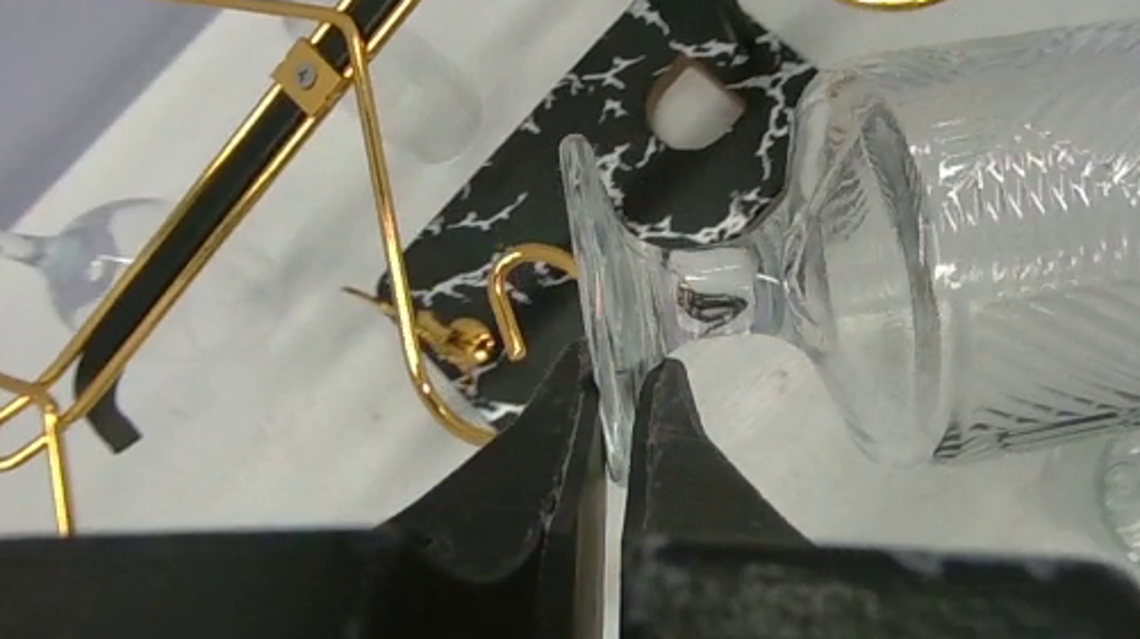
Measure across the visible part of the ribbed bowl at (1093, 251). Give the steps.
Real size ≈ 6.2 cm
Opposite edges: (960, 44), (1019, 449)
Apparent size = √((1019 − 960)² + (449 − 44)²) = 409 px
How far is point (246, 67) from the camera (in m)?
0.58
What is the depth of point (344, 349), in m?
0.53
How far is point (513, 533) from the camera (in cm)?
7.5
